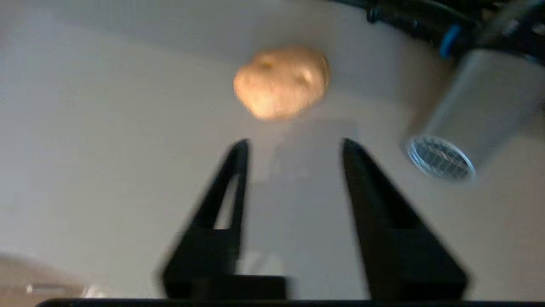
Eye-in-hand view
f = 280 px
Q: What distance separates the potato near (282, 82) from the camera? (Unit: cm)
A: around 24.2cm
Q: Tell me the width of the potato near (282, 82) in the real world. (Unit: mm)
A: around 89mm
